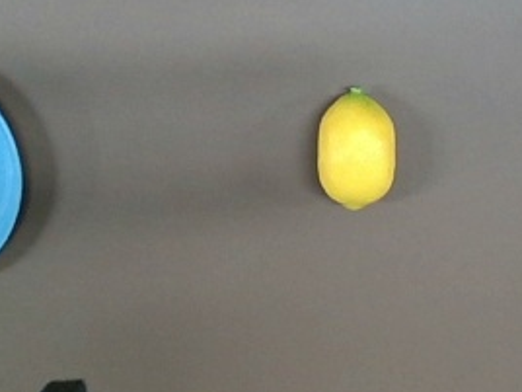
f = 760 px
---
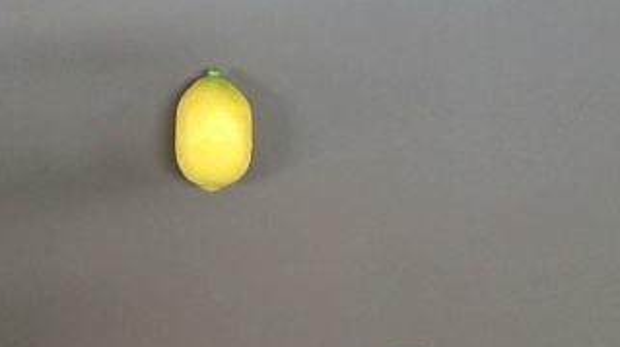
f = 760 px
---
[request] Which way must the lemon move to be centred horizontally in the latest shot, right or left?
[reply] right
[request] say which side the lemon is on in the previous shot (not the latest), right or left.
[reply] right
